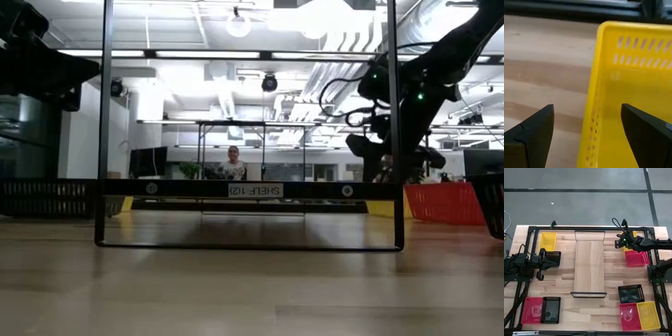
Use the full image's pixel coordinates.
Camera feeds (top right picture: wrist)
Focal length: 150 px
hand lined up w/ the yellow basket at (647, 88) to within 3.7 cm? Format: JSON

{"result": false}

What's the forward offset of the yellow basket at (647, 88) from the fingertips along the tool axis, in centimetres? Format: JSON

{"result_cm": 5.8}

